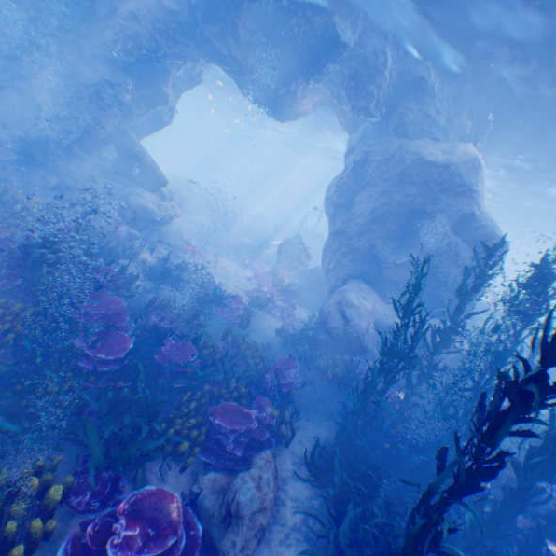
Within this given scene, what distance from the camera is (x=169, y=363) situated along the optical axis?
309 inches

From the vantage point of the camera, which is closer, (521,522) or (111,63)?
(521,522)

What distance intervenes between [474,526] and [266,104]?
18.9 metres

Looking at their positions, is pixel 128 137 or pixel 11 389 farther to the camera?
pixel 128 137

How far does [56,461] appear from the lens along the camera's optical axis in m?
4.94

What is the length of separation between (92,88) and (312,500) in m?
17.2

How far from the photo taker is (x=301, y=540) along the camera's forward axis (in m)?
5.76

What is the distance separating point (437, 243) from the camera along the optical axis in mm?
11986

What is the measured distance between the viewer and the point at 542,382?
363cm

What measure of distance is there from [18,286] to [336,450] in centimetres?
831

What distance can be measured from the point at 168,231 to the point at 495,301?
66.9ft

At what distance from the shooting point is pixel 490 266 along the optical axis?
7.31 metres

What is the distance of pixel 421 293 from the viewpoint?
43.7ft

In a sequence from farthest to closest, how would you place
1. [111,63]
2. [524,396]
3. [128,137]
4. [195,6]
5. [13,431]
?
[128,137], [111,63], [195,6], [13,431], [524,396]

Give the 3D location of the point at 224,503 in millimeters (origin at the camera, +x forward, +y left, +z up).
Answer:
(5544, 997, -4230)

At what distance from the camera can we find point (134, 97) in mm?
14353

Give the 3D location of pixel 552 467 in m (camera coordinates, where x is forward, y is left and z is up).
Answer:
(6.04, -5.78, -3.99)

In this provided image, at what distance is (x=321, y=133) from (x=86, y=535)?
3374cm

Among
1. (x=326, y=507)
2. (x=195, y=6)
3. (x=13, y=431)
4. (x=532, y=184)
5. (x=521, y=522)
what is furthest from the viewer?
(x=532, y=184)

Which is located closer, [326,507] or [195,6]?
[326,507]

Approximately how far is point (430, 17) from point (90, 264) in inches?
530

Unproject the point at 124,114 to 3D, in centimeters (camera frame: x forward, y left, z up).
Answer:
(1453, 726, 776)

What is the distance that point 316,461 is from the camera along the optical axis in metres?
7.03
